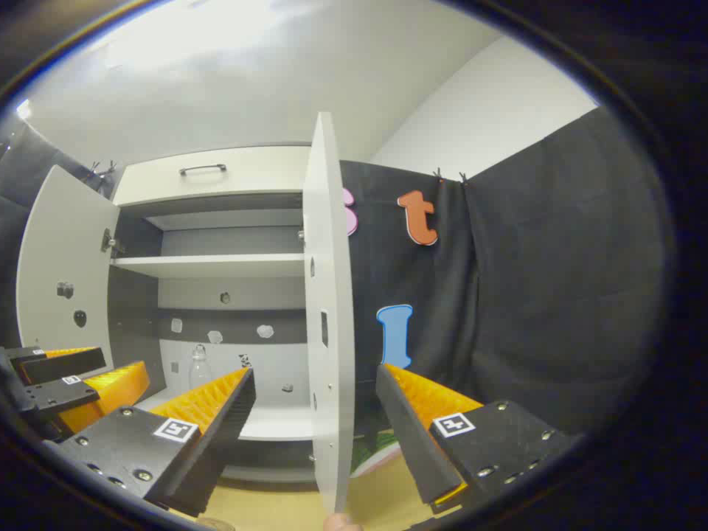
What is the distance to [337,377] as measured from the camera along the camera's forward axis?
0.17 m

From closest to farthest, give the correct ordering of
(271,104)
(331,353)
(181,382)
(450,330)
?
(331,353) < (181,382) < (450,330) < (271,104)

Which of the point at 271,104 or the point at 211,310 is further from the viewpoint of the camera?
the point at 271,104

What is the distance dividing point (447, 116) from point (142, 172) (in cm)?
168.2

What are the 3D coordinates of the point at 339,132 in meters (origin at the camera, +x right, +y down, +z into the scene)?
(-0.072, -1.350, 1.800)

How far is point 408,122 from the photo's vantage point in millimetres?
1604

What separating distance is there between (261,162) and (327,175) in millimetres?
278

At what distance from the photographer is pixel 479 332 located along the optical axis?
0.78 meters

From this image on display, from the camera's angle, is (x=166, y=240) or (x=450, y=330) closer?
(x=166, y=240)

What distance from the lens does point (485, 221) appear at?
84.5cm

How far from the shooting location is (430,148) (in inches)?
54.13

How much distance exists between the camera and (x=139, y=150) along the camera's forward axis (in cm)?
121.0

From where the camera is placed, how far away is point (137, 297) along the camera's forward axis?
369 mm

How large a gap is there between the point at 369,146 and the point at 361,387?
2255mm

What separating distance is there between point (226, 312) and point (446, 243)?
2.535 feet

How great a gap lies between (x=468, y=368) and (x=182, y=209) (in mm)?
1066

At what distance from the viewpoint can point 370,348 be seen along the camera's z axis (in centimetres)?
67.2

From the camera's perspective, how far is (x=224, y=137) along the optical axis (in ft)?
5.08

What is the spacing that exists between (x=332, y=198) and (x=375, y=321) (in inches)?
22.37

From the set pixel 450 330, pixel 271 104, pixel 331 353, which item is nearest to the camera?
pixel 331 353

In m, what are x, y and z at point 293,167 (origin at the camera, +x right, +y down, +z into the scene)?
(-0.107, -0.215, 0.402)

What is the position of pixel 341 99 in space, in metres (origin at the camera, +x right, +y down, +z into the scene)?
(-0.017, -1.455, 1.407)

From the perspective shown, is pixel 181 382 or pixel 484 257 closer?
pixel 181 382
